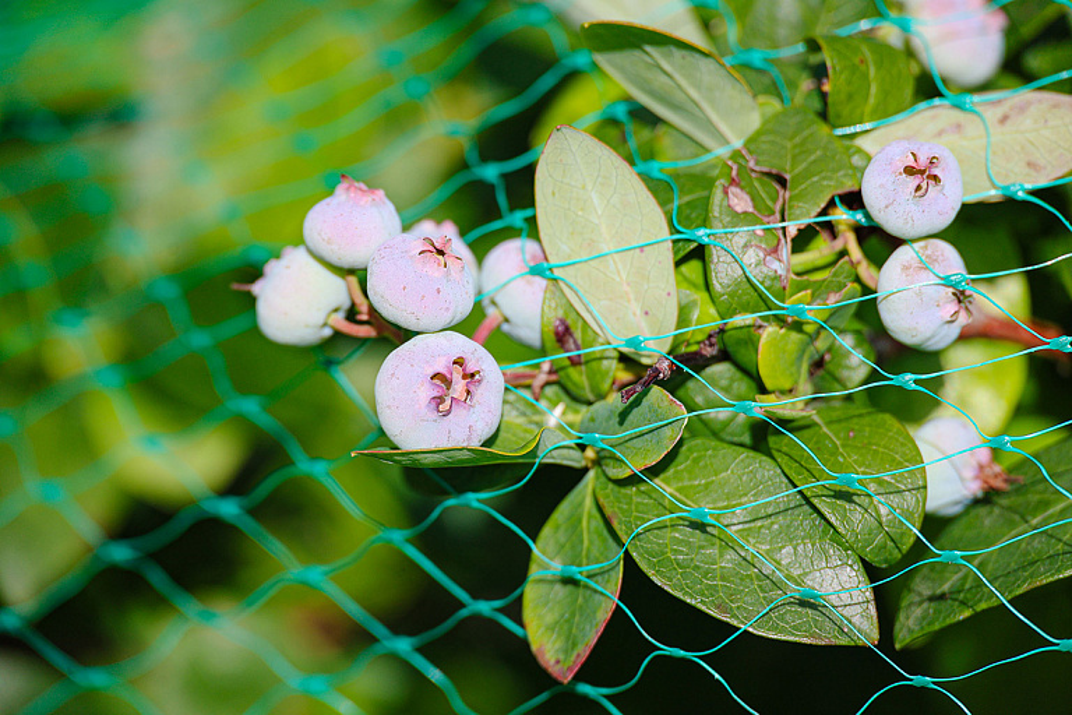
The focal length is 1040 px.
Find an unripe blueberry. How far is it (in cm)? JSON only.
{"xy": [438, 393], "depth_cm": 10.1}
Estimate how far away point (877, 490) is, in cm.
10.6
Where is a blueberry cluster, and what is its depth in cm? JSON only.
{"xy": [406, 300], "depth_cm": 10.3}
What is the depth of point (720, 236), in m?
0.109
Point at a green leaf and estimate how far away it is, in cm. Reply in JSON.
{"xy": [741, 546], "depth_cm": 10.8}
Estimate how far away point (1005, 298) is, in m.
0.130
